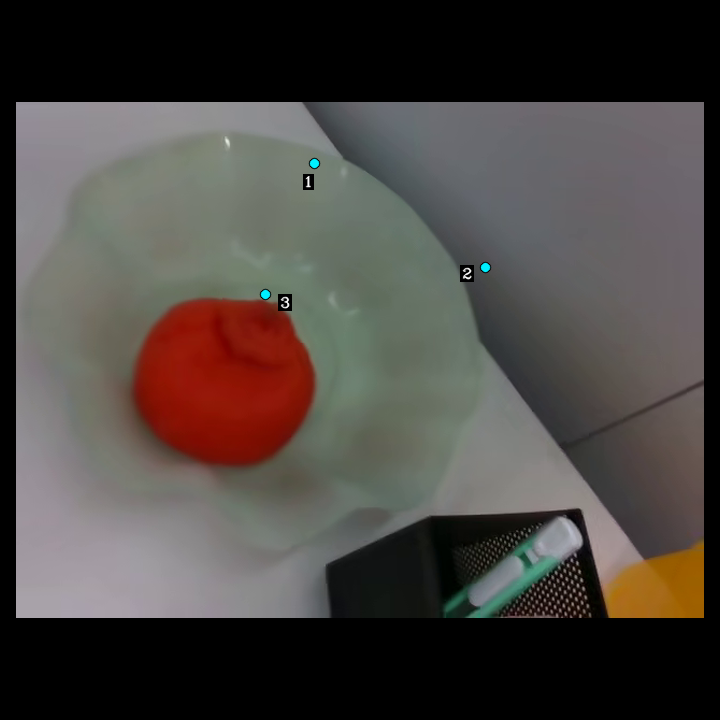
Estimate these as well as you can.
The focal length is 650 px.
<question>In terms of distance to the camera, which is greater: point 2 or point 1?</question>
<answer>point 2</answer>
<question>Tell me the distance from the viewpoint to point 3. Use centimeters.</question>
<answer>38.0</answer>
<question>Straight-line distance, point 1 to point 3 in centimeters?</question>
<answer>7.9</answer>
